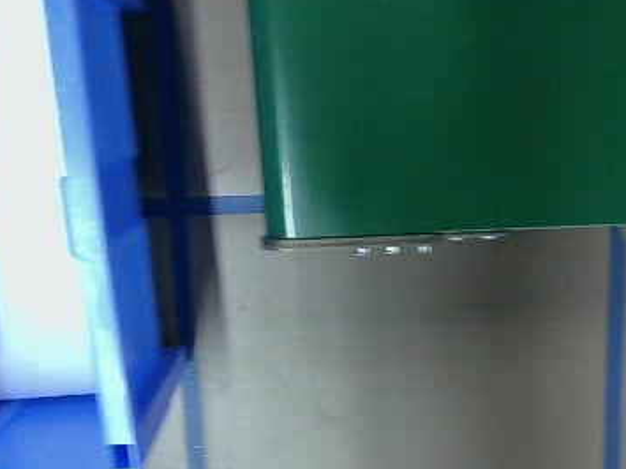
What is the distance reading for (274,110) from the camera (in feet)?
1.190

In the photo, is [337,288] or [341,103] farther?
[337,288]

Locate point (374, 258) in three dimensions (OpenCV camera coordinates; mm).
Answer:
(33, 13, 438)

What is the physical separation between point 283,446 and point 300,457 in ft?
0.039

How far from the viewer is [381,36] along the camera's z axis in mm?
357

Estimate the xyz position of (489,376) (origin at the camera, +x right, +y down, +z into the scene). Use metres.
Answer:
(0.099, 0.079, 0.451)

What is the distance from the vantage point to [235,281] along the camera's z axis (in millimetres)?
434

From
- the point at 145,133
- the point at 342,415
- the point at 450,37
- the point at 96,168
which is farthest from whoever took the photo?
the point at 342,415

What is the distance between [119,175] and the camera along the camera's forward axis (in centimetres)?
37.6

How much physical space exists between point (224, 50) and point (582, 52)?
17.1 cm

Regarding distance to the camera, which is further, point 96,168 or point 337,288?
point 337,288

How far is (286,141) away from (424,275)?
0.407ft

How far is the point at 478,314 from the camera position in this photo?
17.55 inches

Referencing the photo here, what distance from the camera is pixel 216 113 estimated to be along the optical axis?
417 millimetres

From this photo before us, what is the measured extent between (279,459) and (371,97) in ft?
0.706

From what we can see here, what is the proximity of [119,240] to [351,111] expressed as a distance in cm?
11.9

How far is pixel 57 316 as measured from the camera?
428mm

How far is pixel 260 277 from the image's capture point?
0.435 metres

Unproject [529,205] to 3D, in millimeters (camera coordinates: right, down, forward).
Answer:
(97, -13, 366)

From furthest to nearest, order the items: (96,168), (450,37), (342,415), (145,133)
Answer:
(342,415), (145,133), (450,37), (96,168)

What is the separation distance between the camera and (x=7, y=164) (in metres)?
0.418

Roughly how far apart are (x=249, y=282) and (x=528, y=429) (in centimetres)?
17.9

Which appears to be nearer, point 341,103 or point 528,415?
point 341,103
